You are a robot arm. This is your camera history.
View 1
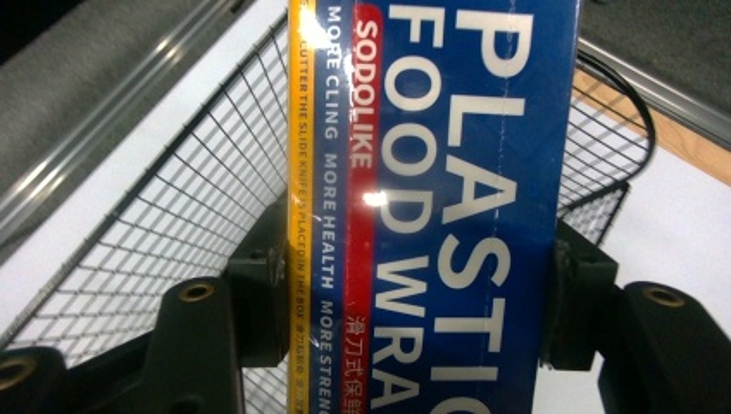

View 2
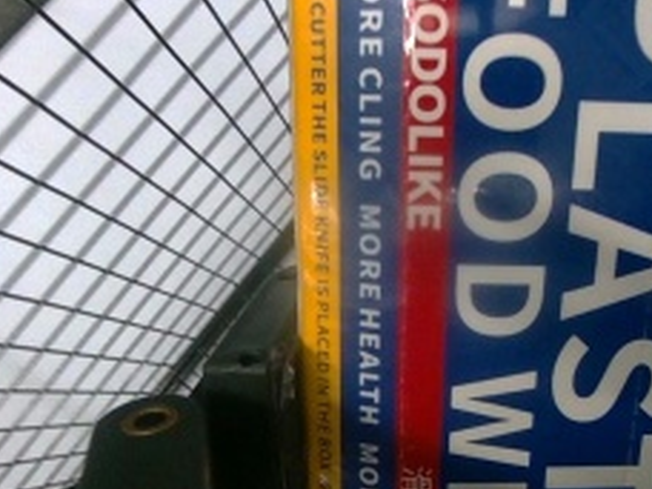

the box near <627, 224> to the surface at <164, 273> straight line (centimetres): 16.2
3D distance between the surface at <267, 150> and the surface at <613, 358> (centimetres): 15.5
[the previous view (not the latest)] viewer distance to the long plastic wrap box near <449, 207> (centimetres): 6.6
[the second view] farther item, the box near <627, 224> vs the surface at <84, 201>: surface at <84, 201>
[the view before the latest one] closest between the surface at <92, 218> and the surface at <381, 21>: surface at <381, 21>
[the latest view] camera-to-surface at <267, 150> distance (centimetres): 20.1
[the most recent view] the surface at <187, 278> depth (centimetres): 21.1
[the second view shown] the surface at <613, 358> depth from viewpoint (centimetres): 5.8
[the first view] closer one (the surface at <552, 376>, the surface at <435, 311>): surface at <435, 311>
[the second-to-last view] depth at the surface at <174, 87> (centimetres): 34.8
